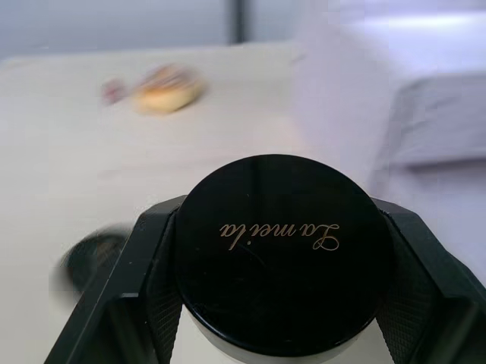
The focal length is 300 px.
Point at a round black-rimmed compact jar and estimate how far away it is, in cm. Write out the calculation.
Location: (284, 250)
Edges: (175, 259), (392, 259)
Span in the image = 392 - 175 = 217 px
Real span ≈ 5.0 cm
Depth = focal length · real span / span in the image = 300 · 5.0 / 217 = 6.9 cm
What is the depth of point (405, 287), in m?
0.06
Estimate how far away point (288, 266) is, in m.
0.07
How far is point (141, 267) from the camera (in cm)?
6.0
